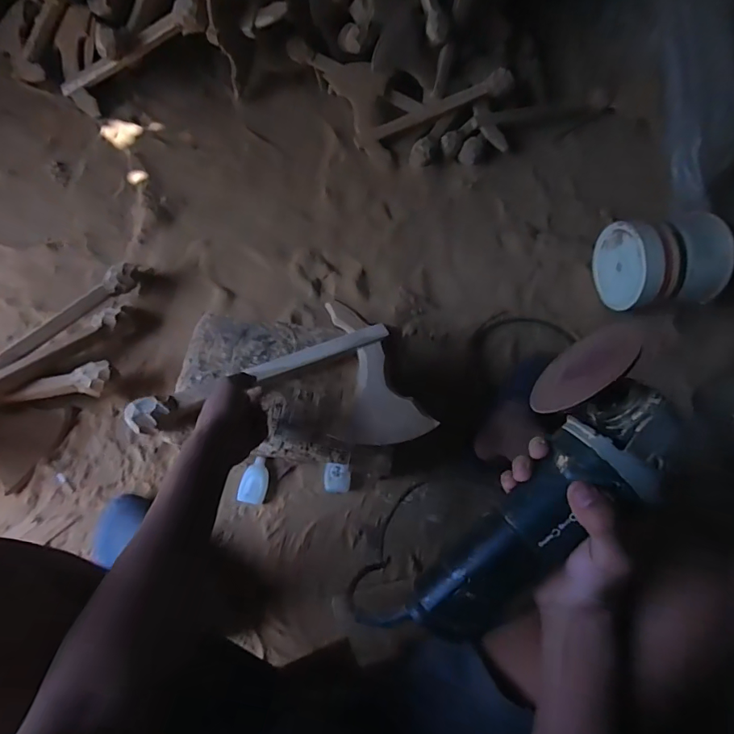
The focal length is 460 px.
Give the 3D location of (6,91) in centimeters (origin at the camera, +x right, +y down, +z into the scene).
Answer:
(-75.7, -58.1, 99.9)

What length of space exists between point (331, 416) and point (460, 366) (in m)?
0.367

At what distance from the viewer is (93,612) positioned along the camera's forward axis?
35.7cm

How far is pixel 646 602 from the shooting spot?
35.4cm

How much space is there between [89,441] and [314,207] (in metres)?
0.634

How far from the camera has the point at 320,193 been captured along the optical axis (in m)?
1.033

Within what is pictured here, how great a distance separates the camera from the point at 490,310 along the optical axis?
37.72 inches

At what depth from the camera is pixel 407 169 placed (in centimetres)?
106.8

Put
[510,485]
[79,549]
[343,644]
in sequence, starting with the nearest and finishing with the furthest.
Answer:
1. [510,485]
2. [343,644]
3. [79,549]

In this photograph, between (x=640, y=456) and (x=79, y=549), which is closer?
(x=640, y=456)

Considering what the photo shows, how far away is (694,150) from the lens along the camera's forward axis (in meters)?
0.966

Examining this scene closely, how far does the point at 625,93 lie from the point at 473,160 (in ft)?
1.387

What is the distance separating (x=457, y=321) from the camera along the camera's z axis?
946 mm

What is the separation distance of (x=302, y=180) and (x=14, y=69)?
0.645m

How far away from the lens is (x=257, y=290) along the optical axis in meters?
0.923

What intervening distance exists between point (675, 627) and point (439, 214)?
898 millimetres

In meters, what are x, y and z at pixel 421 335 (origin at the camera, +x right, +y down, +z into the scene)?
(0.111, -0.063, 0.931)

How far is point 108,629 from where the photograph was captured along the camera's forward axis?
0.352m

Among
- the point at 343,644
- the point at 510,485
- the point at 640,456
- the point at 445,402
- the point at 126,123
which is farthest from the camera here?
the point at 126,123

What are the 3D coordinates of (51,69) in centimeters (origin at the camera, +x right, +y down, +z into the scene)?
(-67.3, -63.5, 100.9)

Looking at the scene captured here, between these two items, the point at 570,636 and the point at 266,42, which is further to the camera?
the point at 266,42

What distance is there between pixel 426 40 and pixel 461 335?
0.652 meters

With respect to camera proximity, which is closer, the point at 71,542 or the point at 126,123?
the point at 71,542
